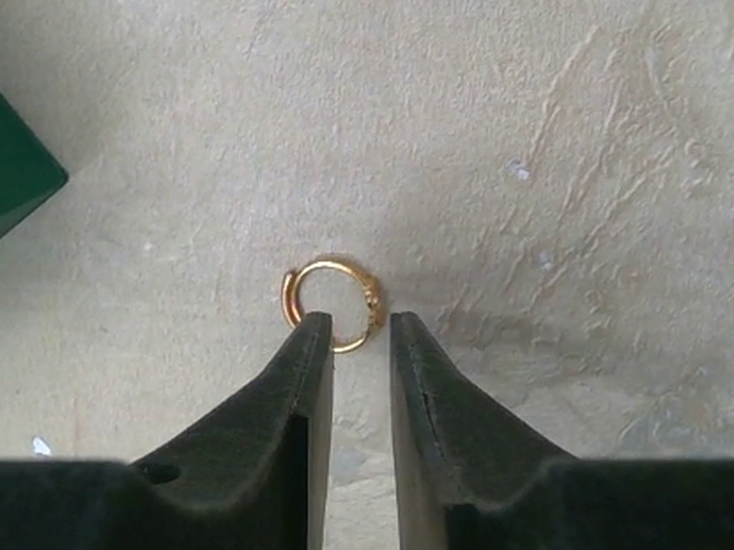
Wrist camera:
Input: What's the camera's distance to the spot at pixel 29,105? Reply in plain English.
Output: Looking through the camera, the spot at pixel 29,105 is about 164 millimeters away.
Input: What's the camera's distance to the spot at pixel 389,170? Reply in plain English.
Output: Looking through the camera, the spot at pixel 389,170 is about 152 millimeters away.
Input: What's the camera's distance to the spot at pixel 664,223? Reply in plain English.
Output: Looking through the camera, the spot at pixel 664,223 is about 144 millimeters away.
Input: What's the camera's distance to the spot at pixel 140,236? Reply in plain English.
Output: Looking through the camera, the spot at pixel 140,236 is about 171 millimeters away.
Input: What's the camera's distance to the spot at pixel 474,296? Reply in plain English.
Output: Looking through the camera, the spot at pixel 474,296 is about 158 millimeters away.
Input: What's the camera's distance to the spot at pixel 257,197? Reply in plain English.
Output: Looking through the camera, the spot at pixel 257,197 is about 161 millimeters away.
